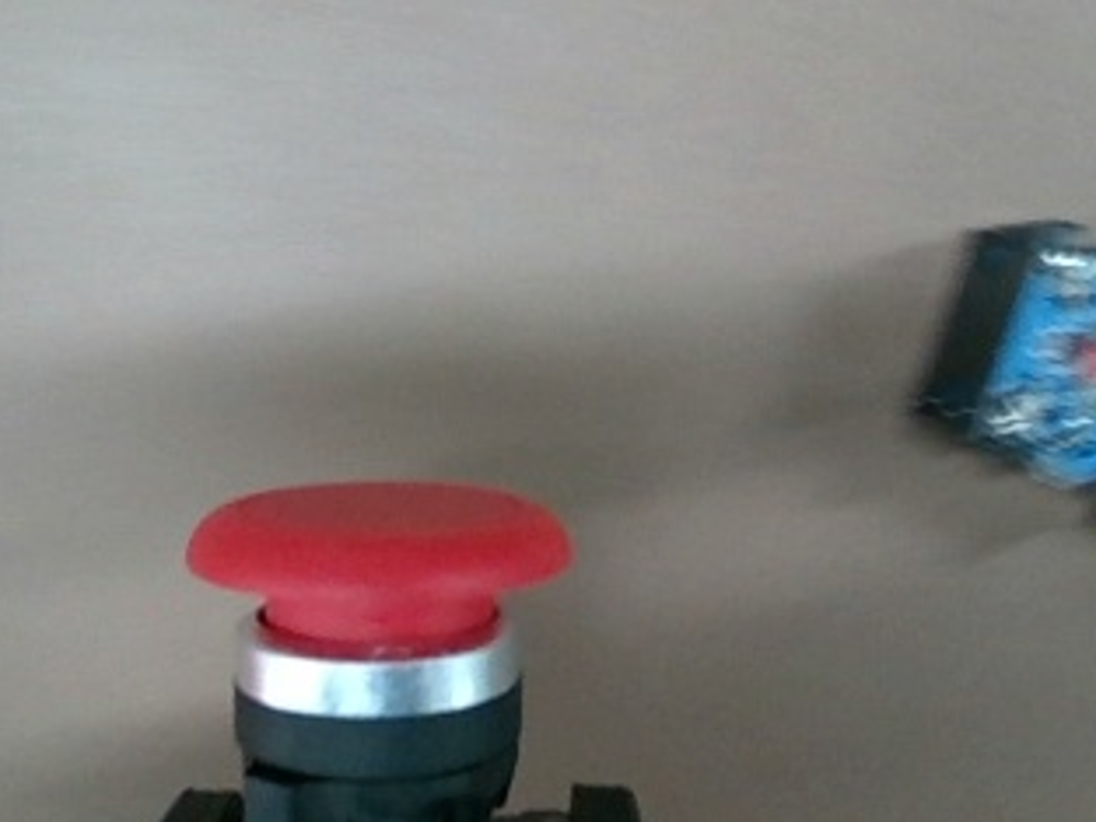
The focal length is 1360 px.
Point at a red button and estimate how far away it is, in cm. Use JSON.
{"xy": [358, 564], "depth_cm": 13.6}
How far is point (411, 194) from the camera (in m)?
0.21
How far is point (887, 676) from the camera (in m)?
0.23
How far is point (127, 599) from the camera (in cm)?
21.4
